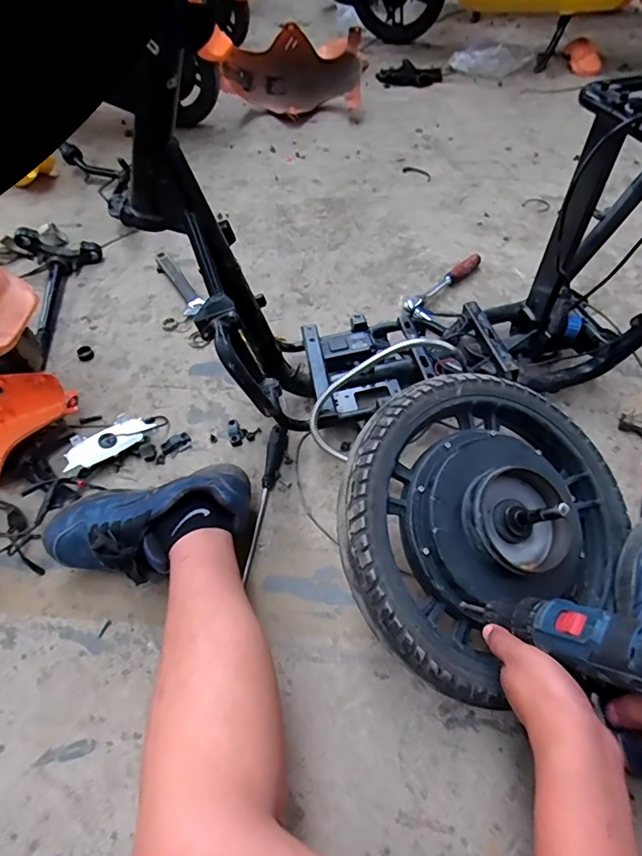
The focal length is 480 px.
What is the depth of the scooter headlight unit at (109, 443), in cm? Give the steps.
Edges: (63, 469), (167, 419)
True span ≈ 19.2 cm
Apparent span = √((167 - 63)² + (469 - 419)²) = 115 px
Distance from the camera = focal length × true span / apparent span = 480 × 19.2 / 115 = 80.1 cm
